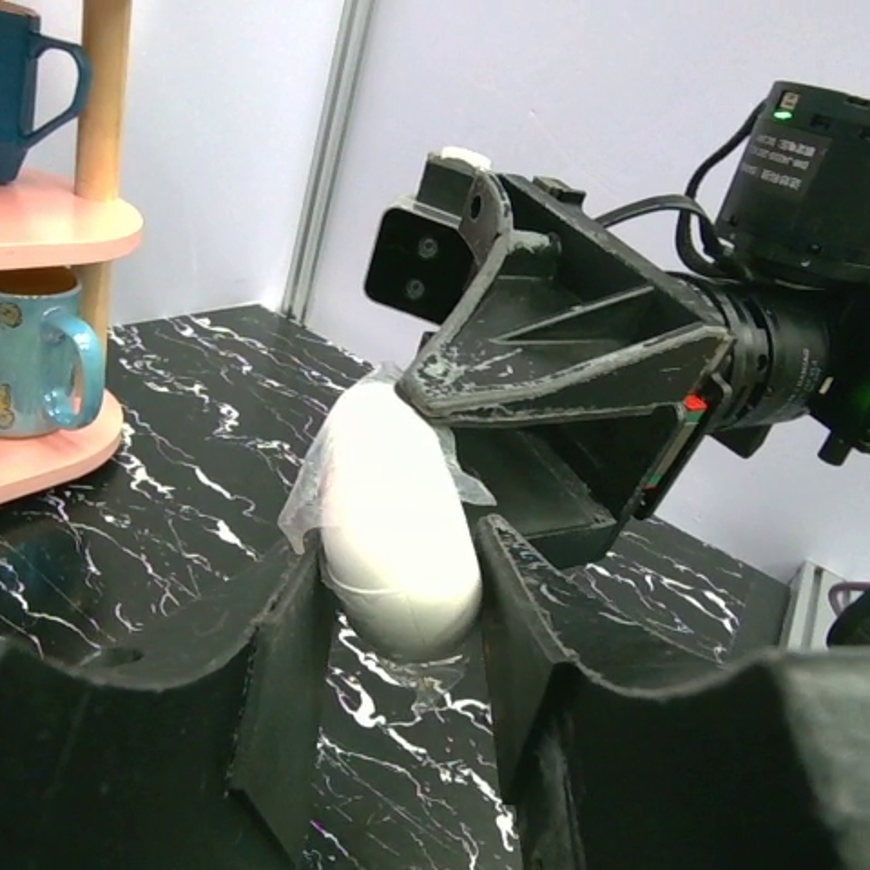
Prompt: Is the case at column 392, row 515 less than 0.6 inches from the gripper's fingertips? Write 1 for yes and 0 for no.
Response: 0

